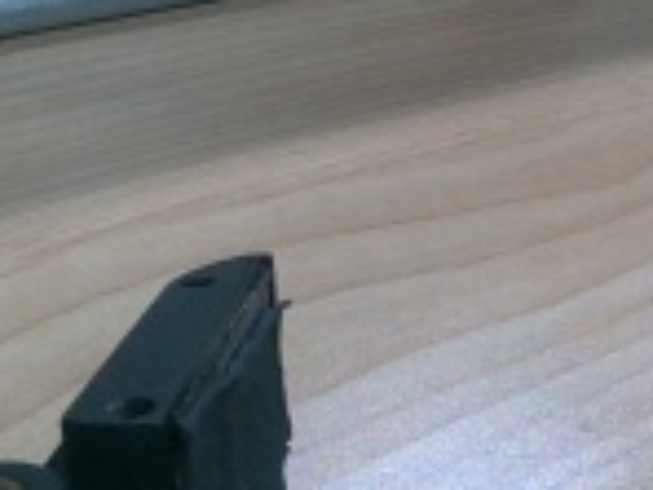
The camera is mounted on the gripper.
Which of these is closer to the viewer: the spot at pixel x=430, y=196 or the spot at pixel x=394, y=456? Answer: the spot at pixel x=394, y=456
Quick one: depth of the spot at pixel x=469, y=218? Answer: 19 cm
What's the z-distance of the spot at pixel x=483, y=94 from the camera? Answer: 21 cm
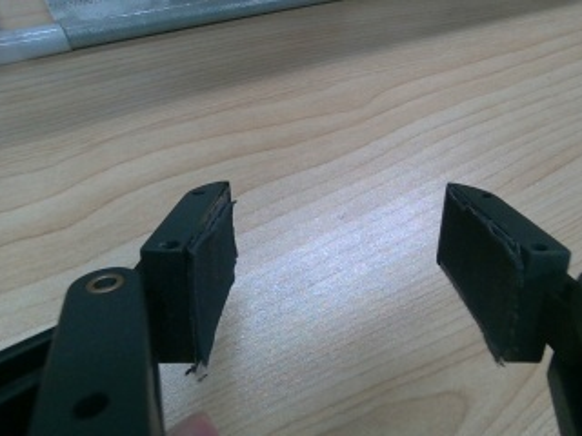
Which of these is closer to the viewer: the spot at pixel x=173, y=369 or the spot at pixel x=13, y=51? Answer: the spot at pixel x=173, y=369
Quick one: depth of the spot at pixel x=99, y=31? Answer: 18 cm
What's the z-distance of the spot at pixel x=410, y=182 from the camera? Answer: 17 cm
